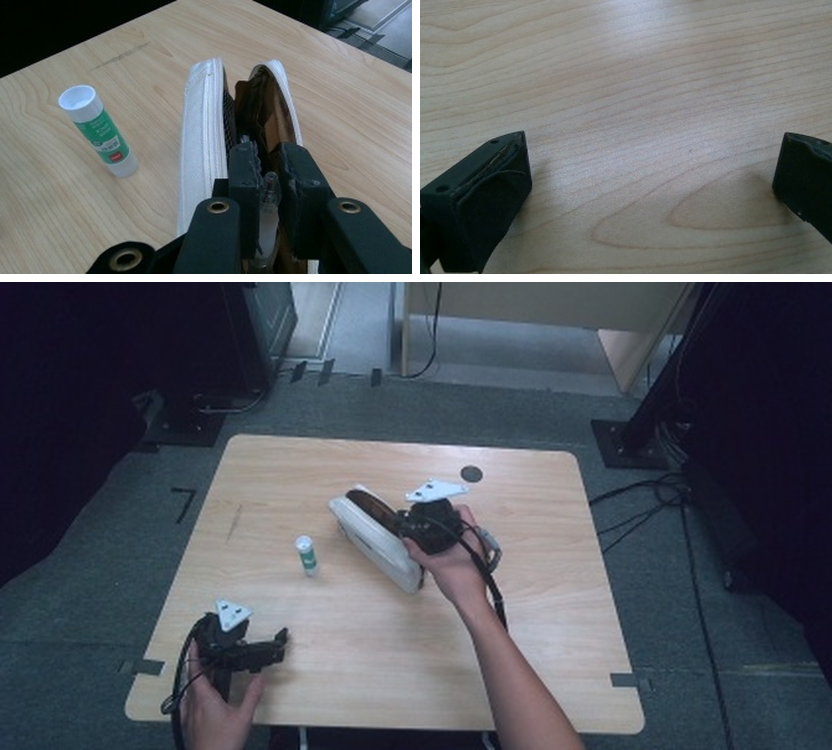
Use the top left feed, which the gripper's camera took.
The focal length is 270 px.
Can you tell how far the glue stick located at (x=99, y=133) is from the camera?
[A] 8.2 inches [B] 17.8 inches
A
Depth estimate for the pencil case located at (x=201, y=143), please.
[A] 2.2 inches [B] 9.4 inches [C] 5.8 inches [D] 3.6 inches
C
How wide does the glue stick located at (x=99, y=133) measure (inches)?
0.9 inches
